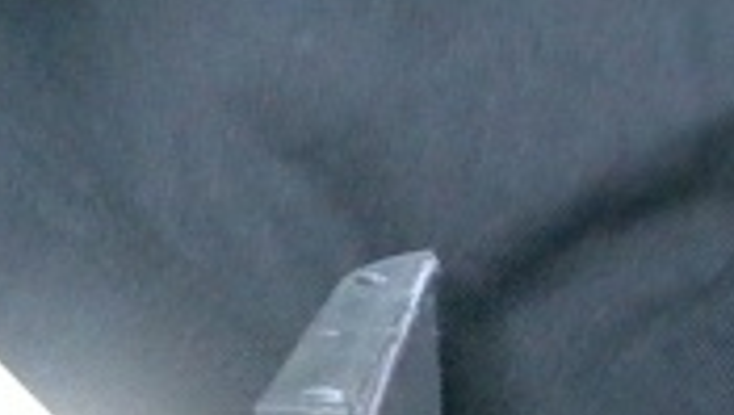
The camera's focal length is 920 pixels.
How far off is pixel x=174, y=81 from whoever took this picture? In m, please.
Looks like 0.143 meters.
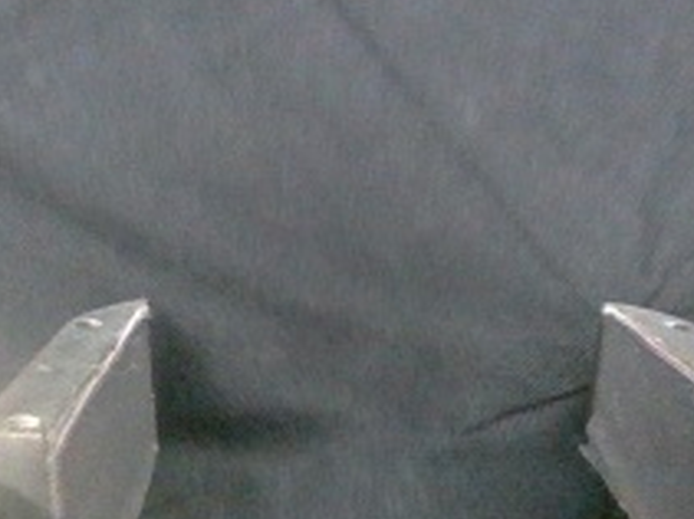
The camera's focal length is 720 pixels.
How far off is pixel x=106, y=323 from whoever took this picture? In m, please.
Looks like 0.092 meters.
